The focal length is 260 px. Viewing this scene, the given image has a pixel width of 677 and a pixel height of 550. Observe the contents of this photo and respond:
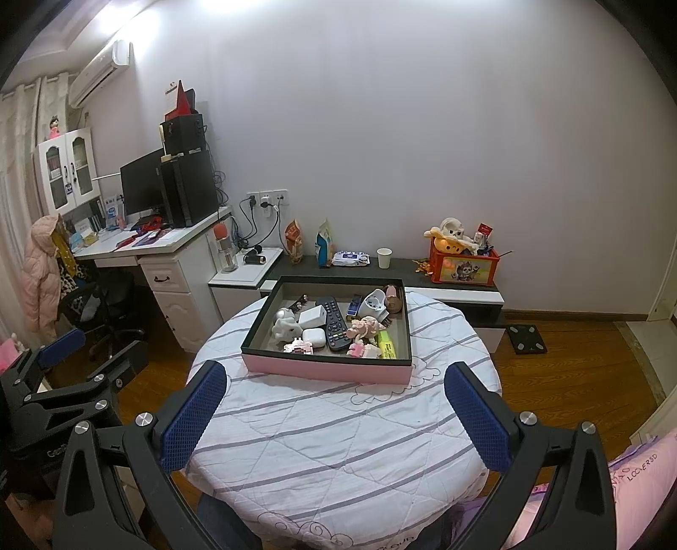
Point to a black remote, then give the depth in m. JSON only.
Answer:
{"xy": [334, 324], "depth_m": 0.504}

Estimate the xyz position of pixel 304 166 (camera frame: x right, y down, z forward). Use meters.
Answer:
(-0.147, -0.635, 1.228)

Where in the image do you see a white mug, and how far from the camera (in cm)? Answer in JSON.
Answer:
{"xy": [372, 303], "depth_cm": 52.5}

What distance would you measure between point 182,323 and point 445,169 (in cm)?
159.6

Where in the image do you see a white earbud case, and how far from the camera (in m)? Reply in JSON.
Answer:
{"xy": [313, 337], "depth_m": 0.471}

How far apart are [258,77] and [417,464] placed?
5.197ft

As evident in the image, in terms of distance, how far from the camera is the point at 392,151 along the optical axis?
1112mm

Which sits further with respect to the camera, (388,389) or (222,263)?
(222,263)

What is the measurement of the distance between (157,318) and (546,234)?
108.42 inches

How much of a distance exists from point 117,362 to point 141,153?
6.481 ft

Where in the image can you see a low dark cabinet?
(360, 271)

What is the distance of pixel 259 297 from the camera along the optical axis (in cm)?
124.7

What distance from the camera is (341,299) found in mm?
590

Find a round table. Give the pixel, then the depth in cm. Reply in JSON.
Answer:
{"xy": [339, 444], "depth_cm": 31.6}

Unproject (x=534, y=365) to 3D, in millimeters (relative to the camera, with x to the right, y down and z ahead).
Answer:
(1149, 431, 1118)

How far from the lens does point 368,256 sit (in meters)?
1.387

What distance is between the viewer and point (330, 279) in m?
0.580

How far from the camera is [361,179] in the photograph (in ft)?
3.996

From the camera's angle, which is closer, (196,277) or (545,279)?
(196,277)

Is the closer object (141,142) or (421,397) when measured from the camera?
(421,397)

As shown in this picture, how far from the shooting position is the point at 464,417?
0.087 m

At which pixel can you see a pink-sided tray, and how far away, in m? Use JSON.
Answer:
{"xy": [326, 372], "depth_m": 0.404}

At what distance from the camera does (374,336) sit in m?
0.480
